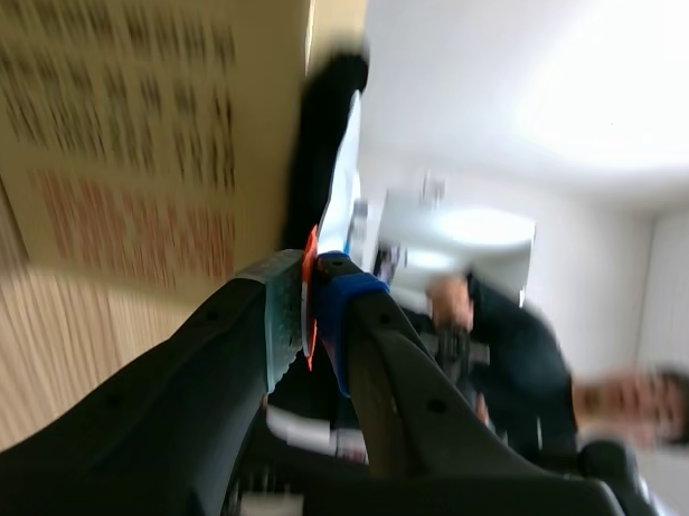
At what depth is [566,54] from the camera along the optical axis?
136.0 centimetres

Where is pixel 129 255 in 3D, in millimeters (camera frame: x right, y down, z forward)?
(-76, -1, 156)

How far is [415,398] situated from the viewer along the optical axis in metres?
0.067

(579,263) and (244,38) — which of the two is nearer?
(244,38)

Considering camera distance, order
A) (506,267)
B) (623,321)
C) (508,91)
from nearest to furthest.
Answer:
(508,91) → (623,321) → (506,267)

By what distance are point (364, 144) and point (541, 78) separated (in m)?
1.125

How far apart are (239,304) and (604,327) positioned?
2.673 meters

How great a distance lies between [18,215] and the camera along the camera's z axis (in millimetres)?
157

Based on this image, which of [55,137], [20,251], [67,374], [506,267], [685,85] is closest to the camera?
[55,137]

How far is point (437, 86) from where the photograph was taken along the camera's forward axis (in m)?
1.747

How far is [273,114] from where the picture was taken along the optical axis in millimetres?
115

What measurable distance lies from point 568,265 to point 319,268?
101.29 inches

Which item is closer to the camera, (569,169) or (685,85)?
(685,85)

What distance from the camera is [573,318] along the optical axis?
7.699 ft

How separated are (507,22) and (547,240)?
139.8cm

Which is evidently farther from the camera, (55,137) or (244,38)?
(55,137)

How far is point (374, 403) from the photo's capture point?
0.079 meters

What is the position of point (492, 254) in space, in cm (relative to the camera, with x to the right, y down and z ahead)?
(94.0, -2.5, 275.5)

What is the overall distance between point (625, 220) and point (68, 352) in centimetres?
270.3

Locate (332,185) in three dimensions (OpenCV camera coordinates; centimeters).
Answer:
(-0.3, -2.1, 12.8)

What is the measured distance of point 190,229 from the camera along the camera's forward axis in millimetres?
143

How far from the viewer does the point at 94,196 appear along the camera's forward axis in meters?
0.145

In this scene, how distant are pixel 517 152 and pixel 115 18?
7.201ft
